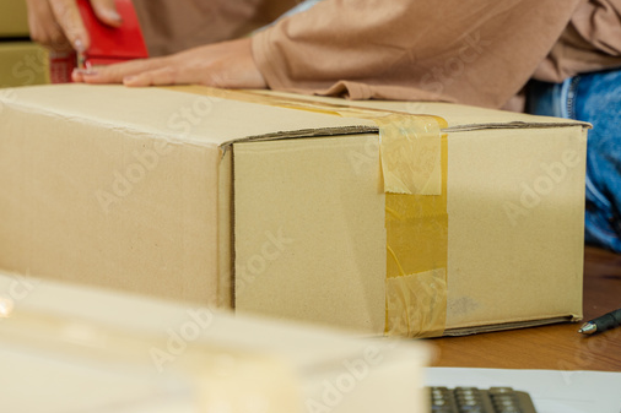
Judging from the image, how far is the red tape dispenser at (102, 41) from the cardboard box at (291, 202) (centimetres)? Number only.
45.1
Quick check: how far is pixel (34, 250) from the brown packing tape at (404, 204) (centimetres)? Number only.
28.6
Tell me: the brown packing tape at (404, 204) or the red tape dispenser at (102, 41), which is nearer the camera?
brown packing tape
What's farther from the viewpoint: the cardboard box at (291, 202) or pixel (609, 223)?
pixel (609, 223)
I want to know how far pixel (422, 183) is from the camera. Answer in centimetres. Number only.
107.2
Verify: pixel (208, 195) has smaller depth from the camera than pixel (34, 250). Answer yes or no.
Yes
